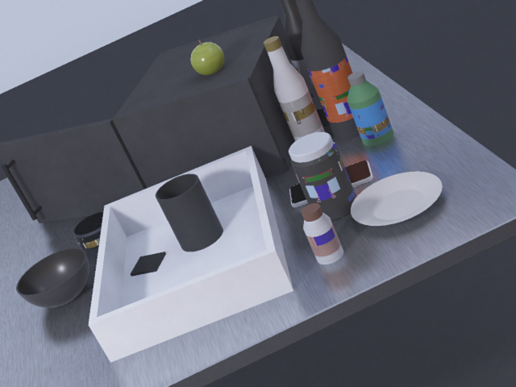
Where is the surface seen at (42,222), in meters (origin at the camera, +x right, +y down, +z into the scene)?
(-0.465, 0.062, 1.916)

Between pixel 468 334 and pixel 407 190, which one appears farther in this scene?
pixel 468 334

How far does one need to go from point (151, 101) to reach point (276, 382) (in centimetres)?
90.1

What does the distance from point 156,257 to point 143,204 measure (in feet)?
0.473

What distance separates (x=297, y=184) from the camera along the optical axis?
160.1cm

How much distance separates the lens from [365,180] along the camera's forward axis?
1.521 meters

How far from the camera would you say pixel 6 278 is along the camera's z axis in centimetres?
175.3

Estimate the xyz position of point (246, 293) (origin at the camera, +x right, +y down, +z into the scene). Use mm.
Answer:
(-17, 149, 1323)

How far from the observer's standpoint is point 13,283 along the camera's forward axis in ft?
5.649

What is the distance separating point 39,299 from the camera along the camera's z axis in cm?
152.0

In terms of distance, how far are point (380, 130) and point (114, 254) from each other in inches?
20.77

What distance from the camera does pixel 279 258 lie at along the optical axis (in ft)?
4.296

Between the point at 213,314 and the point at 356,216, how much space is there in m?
0.278

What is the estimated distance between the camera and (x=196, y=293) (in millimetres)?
1314

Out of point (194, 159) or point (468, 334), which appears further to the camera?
point (468, 334)

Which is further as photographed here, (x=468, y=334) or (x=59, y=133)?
(x=468, y=334)

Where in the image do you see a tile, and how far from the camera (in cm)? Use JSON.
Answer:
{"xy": [147, 264], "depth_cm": 156.0}

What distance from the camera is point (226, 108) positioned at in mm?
1630

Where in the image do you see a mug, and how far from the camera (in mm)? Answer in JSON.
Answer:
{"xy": [189, 212], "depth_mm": 1508}
